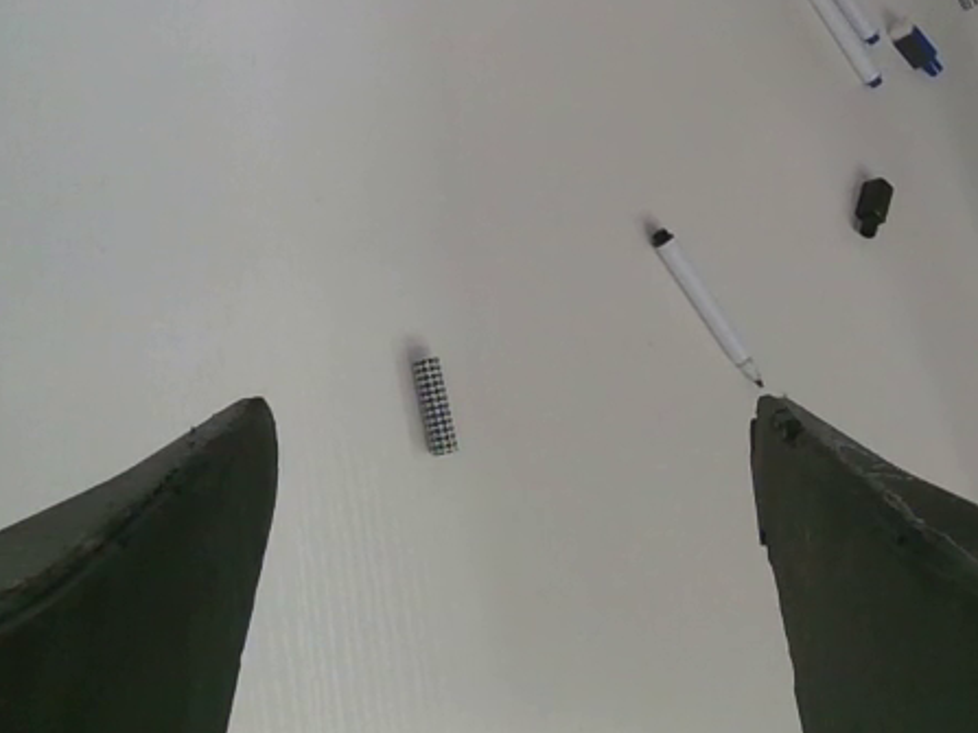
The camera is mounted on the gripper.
If the picture were reflected across its vertical centre line, is the thin white stick pen seen at (670, 252) then to the left or right of the small grey spring seen at (432, 386)?
Left.
Switching this landscape shot to portrait by rotating it 90 degrees to the right, is the thin white stick pen seen at (670, 252) below or above the small grey spring seen at (432, 386)?
Below.
